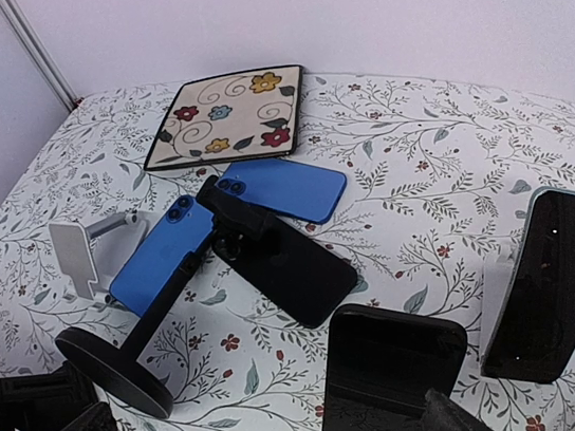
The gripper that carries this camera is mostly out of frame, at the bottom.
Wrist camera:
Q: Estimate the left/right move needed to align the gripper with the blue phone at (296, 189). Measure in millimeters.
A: 34 millimetres to the right
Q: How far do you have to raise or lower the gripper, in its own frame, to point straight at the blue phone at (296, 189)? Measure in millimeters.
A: 29 millimetres down
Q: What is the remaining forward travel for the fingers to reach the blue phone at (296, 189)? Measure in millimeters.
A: 315 millimetres
